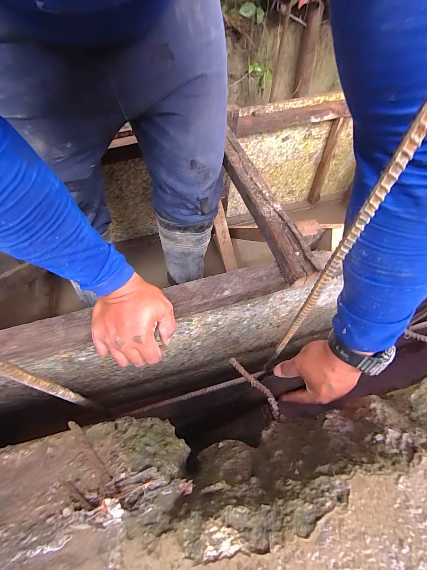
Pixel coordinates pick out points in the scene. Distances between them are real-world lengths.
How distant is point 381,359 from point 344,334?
0.174 ft

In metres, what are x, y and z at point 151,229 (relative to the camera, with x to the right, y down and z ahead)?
(-0.252, -0.226, 1.045)

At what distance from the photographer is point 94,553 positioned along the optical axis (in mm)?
215

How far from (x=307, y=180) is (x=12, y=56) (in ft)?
3.184

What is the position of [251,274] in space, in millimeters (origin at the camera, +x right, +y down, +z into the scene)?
(64, -19, 436)

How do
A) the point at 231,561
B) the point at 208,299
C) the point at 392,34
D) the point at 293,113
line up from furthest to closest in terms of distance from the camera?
the point at 293,113, the point at 208,299, the point at 231,561, the point at 392,34

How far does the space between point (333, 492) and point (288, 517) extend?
4.8 centimetres

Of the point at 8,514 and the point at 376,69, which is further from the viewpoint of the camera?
the point at 8,514

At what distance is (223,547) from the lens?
0.701 ft

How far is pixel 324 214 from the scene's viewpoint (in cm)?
113.2

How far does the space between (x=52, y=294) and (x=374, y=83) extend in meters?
0.997

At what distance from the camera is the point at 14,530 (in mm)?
224

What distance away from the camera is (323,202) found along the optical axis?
114.4 centimetres

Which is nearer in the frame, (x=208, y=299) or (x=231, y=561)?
(x=231, y=561)

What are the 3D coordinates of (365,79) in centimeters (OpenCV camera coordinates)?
(10.0, -13.4, 16.7)

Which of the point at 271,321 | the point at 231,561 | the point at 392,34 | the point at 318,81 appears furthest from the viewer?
the point at 318,81

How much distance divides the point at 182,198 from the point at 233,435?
59.4cm

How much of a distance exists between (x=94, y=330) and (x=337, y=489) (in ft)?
1.113

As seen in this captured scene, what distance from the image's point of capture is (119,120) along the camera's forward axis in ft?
1.438

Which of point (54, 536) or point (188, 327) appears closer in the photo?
point (54, 536)

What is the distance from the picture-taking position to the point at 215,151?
521mm

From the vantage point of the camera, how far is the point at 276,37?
0.756 metres

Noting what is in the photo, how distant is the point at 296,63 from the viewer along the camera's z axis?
2.729 ft
